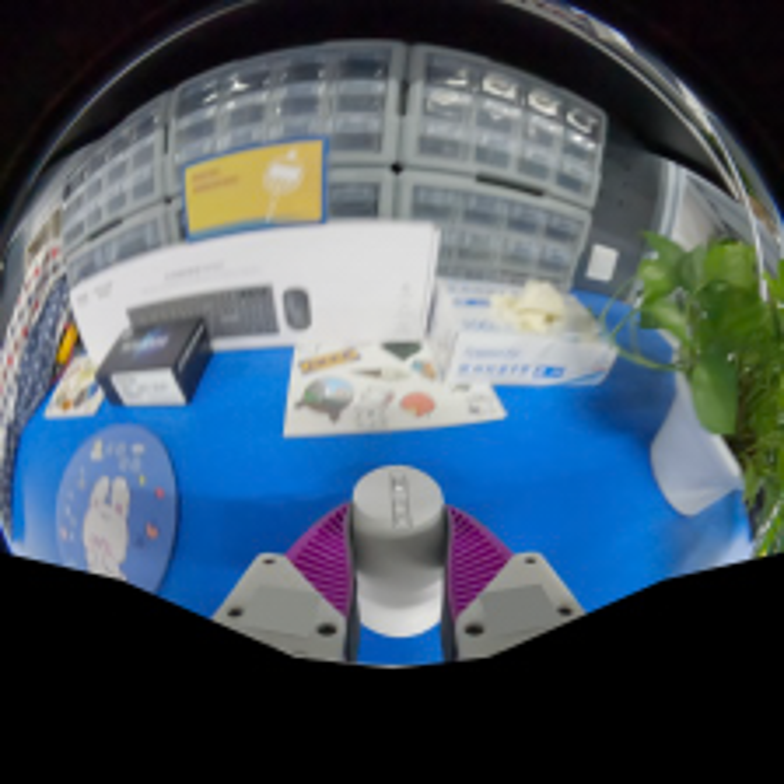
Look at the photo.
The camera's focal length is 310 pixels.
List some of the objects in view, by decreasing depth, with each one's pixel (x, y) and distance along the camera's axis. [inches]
1. sticker sheet: [334, 386]; 11.8 in
2. white keyboard box: [344, 281]; 11.7 in
3. small black box: [162, 362]; 9.4 in
4. yellow card: [274, 183]; 8.5 in

